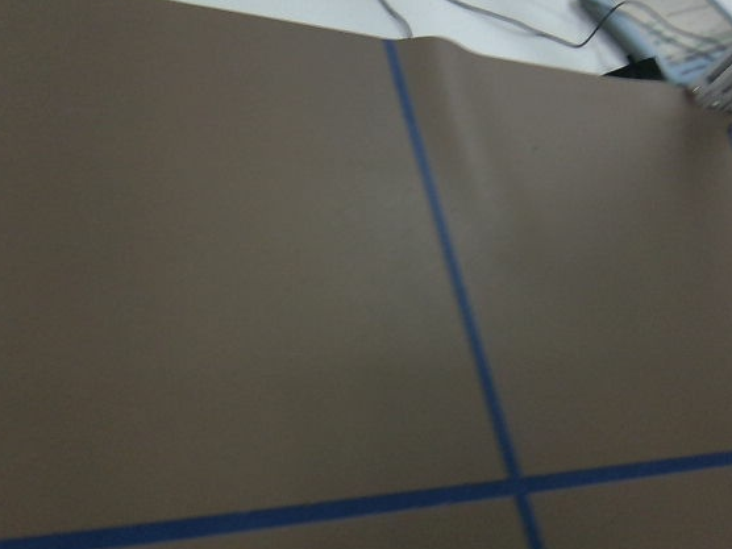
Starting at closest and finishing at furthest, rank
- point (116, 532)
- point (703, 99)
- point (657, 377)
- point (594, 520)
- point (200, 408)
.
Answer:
point (116, 532) < point (200, 408) < point (594, 520) < point (657, 377) < point (703, 99)

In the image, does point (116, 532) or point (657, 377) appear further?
point (657, 377)

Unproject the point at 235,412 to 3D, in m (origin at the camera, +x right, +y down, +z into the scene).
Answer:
(-0.073, 0.077, 0.342)

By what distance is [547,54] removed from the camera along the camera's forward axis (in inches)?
32.22

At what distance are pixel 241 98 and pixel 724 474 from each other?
0.443m

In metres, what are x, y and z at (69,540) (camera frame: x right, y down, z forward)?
(-0.139, 0.124, 0.287)

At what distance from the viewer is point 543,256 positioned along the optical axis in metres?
0.481

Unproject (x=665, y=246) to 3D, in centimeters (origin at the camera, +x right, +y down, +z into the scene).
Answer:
(26.3, -2.4, 53.6)

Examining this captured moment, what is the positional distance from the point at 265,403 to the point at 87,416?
92 mm

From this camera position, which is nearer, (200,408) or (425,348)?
(200,408)

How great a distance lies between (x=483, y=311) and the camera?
1.426 feet

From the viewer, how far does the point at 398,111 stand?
50.7cm

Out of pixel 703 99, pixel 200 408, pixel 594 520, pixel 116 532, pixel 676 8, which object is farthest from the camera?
pixel 676 8

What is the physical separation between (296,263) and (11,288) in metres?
0.164

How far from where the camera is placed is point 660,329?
484 millimetres

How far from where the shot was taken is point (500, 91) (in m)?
0.567

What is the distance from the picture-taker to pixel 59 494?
295mm

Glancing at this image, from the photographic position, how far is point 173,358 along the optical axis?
1.132 feet

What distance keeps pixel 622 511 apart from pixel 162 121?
39.9 centimetres

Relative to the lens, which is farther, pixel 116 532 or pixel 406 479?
pixel 406 479

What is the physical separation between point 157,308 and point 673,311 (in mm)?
399

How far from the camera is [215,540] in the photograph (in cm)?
30.8

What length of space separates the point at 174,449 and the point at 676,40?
914 mm
